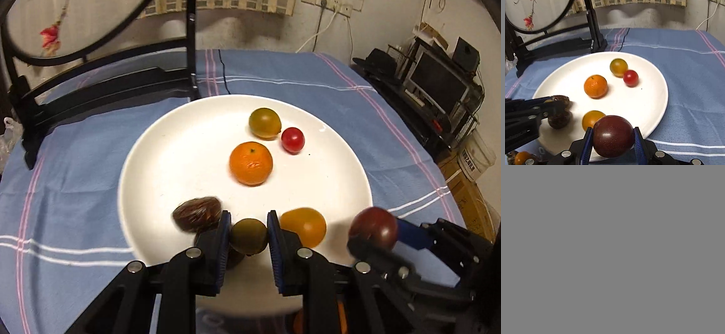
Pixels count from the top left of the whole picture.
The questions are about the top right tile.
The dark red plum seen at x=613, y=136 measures 35mm across.
